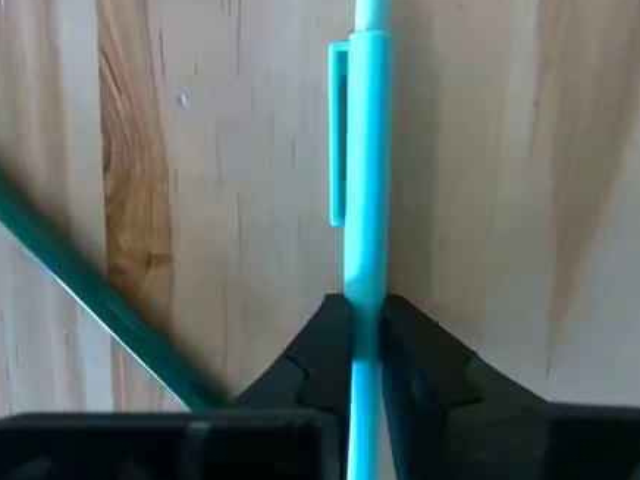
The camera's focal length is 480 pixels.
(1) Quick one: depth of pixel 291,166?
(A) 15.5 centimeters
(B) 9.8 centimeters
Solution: B
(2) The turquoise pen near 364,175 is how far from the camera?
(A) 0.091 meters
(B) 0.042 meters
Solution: A
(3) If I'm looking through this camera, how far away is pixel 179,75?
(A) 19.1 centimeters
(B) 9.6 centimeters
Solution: B
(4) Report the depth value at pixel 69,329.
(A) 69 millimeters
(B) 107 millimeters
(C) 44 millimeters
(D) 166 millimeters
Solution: B
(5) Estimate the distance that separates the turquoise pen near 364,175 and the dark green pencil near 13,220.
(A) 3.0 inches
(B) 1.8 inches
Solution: A
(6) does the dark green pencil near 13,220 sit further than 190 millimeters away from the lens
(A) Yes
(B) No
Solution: B
